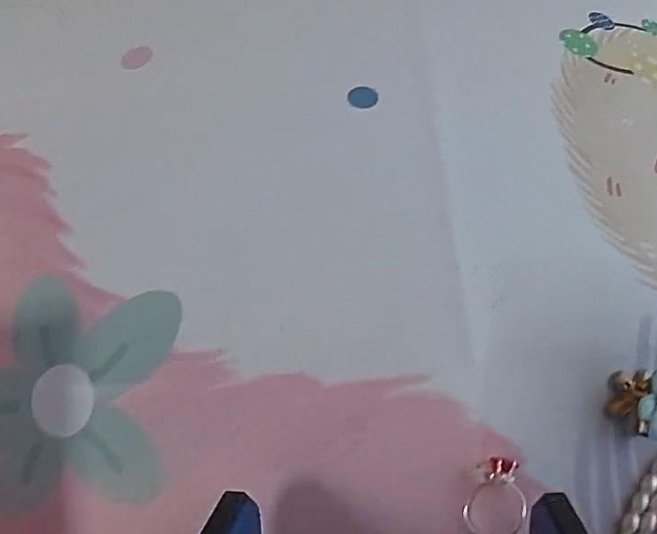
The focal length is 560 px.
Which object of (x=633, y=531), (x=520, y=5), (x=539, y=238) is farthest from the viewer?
(x=520, y=5)

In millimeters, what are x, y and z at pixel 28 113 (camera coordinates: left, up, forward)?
(119, 64, 193)

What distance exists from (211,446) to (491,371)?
79 millimetres

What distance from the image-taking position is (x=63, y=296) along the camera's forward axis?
0.16m

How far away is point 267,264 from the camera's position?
0.16 m

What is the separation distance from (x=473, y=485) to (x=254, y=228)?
9.7 cm

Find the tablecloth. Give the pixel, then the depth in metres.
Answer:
(321, 187), 0.173 metres

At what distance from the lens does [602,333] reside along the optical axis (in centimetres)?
15.2

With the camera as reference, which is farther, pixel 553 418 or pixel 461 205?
pixel 461 205

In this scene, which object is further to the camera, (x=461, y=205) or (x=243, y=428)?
(x=461, y=205)

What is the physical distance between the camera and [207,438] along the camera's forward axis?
0.14 m

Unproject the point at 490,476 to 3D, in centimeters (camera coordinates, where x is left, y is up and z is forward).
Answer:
(-4.2, -5.5, 13.5)

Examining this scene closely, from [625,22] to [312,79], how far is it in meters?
0.15

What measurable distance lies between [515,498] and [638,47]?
7.95 inches

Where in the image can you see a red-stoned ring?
(494, 510)

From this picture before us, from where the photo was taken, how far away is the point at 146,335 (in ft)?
0.50

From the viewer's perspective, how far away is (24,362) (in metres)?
0.15

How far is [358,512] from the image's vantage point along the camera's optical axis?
5.20 inches

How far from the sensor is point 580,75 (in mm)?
199
